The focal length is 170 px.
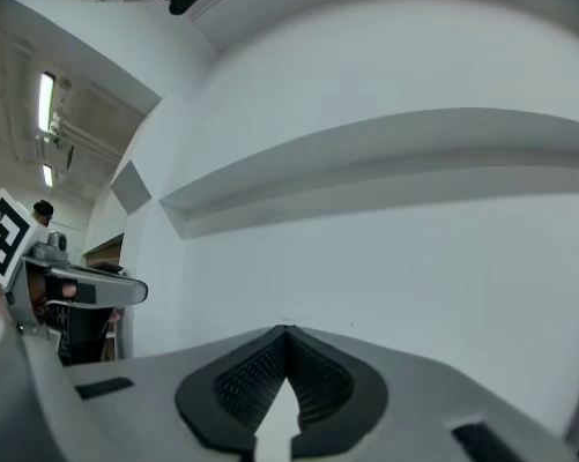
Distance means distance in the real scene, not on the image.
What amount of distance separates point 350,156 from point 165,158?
33.55 inches

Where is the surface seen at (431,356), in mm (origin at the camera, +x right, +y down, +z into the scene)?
(331, 282, 279)

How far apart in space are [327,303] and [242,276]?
0.972 feet

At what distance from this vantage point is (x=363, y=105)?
36.0cm

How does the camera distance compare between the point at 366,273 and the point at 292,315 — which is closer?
the point at 366,273

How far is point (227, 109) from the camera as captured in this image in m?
0.649

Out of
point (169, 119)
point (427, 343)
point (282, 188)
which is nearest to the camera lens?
point (427, 343)

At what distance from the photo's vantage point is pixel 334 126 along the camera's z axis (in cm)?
37.6

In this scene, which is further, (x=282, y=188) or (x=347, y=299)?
(x=282, y=188)

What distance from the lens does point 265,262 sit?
54.0 cm

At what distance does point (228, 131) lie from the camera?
0.576m

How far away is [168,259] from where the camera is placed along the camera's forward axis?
694 millimetres

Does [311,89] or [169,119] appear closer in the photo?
[311,89]

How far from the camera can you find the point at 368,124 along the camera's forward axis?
35.5cm

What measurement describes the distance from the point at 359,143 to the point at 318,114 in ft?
0.429

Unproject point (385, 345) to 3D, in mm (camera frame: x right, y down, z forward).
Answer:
(230, 269, 334)

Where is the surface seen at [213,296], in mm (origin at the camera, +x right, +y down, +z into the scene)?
(-286, 243, 593)

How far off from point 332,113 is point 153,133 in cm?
85.9

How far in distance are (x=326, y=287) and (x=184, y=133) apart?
3.315 ft

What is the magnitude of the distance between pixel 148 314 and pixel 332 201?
834 millimetres

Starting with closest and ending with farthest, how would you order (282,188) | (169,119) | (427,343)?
(427,343), (282,188), (169,119)

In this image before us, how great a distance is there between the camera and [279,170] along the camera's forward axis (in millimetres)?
540

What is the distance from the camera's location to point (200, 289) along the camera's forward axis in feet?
2.073
